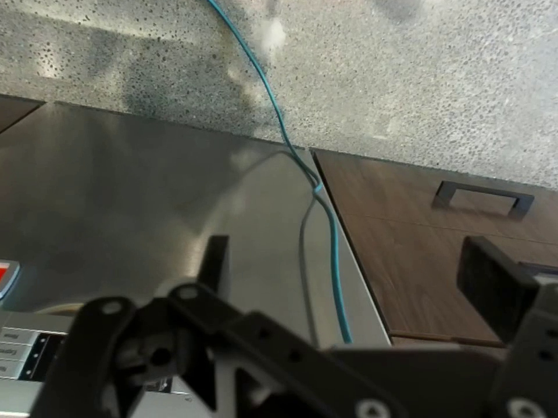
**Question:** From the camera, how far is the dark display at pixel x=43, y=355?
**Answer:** Estimated at 35.1 centimetres.

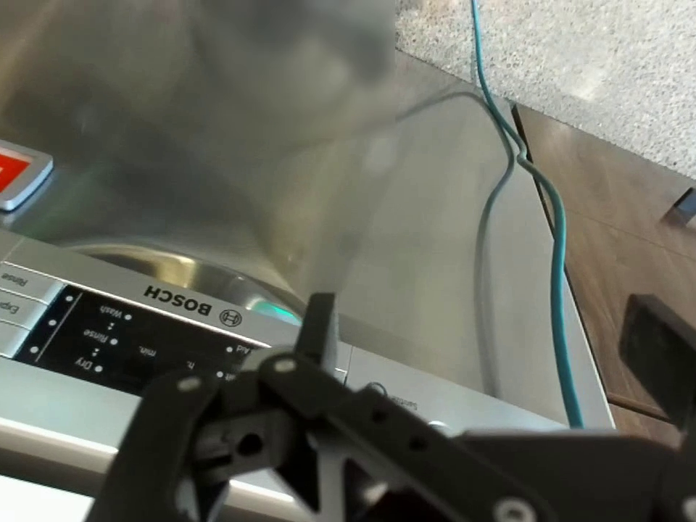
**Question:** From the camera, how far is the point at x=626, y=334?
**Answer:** Estimated at 15.4 centimetres.

